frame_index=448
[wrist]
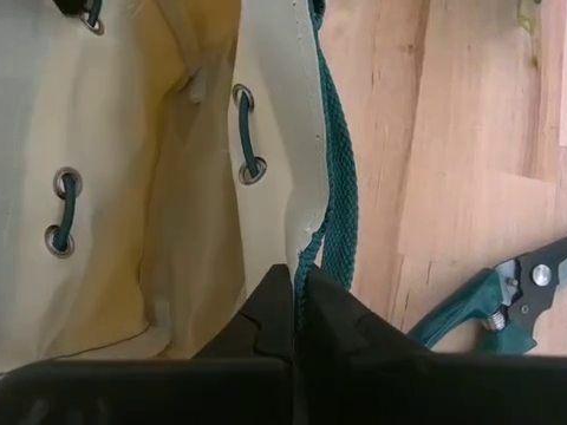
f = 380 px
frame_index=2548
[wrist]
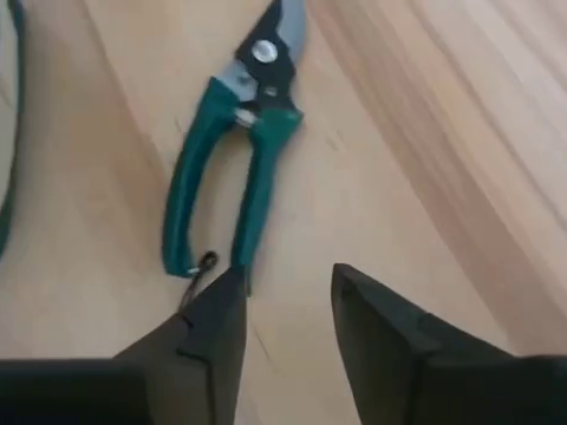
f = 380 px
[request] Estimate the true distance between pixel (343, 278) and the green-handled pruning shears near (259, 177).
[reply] 9.6 centimetres.
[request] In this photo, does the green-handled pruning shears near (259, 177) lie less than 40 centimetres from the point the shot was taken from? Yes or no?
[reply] Yes.
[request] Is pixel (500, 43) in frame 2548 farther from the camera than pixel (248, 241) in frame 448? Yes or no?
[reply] Yes.
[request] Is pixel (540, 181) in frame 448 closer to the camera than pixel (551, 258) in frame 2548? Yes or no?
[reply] No.
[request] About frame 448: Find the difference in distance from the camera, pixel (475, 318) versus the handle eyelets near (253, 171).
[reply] 10.5 centimetres.
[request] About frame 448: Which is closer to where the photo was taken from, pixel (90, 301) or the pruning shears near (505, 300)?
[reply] Pixel (90, 301).
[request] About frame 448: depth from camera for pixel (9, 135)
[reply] 9.6 centimetres.
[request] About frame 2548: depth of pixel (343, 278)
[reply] 9.9 centimetres.
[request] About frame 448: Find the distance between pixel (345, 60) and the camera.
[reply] 26.0 centimetres.
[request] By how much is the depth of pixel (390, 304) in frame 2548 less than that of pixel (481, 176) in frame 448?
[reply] 16.8 centimetres.
